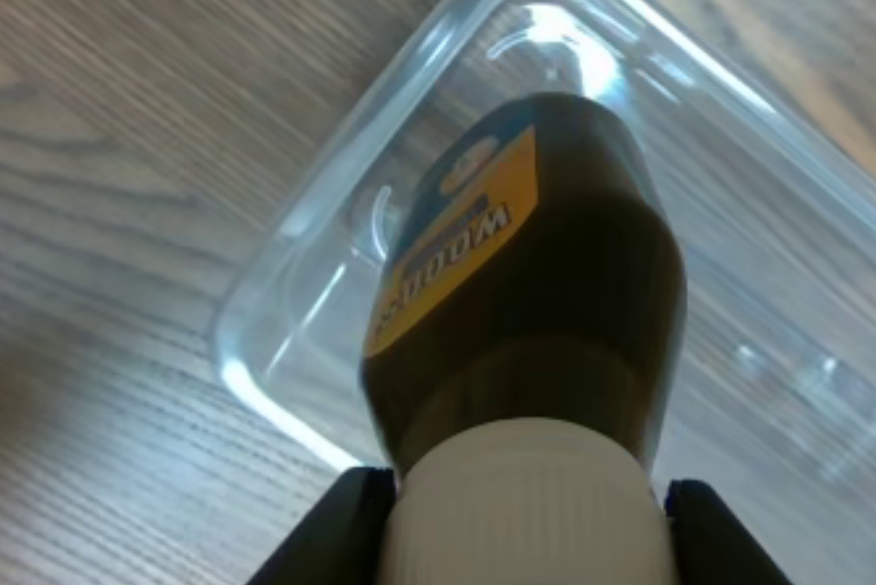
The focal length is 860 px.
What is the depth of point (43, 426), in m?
0.31
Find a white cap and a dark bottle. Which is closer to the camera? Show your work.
White cap: at (528, 518), depth ≈ 7.6 cm
Dark bottle: at (533, 295), depth ≈ 10.9 cm
Depths: 7.6 < 10.9
Closer to the camera: white cap
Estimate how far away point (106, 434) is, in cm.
31.0
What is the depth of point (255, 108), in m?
0.28
